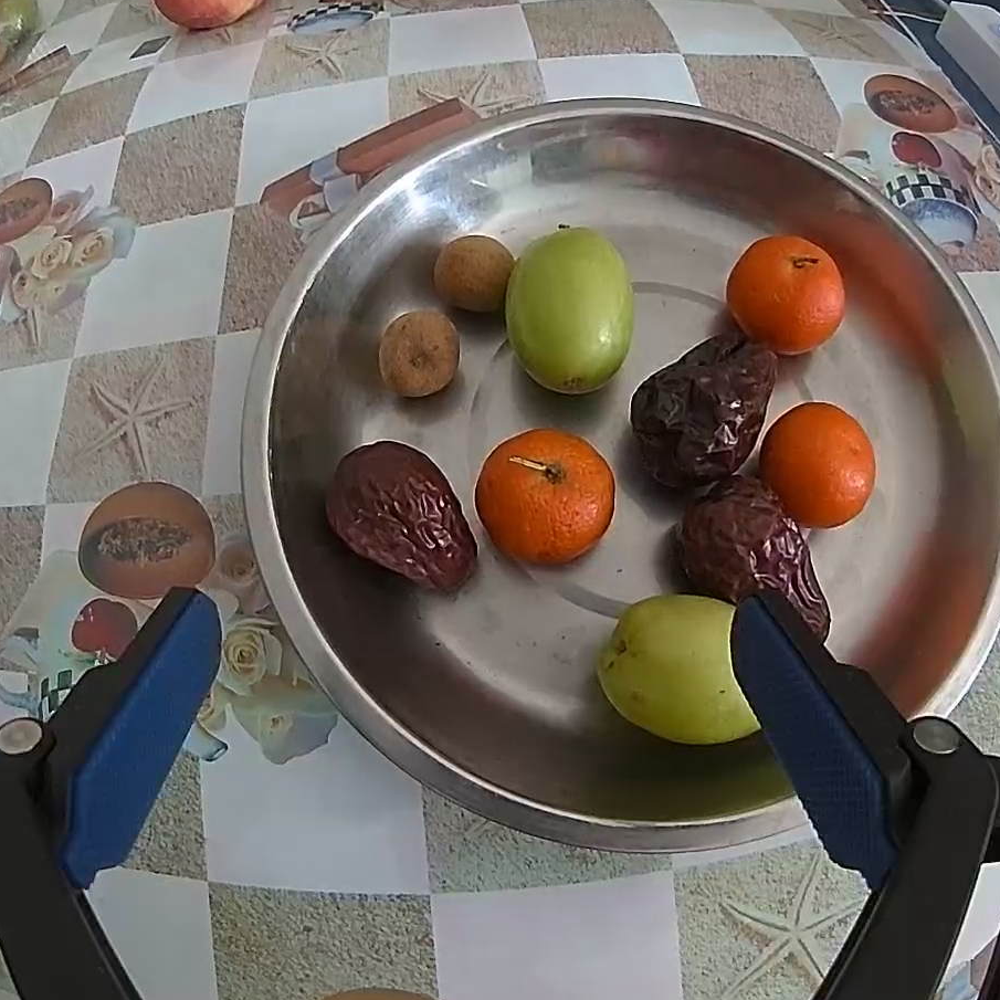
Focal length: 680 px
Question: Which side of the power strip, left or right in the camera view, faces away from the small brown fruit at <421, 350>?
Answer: right

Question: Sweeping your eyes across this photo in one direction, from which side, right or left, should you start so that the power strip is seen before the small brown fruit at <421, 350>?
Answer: right

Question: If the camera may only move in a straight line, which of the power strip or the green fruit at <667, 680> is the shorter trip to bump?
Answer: the green fruit

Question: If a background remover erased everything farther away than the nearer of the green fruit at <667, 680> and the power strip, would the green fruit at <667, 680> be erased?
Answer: no

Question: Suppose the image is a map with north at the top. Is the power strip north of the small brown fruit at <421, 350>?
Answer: yes

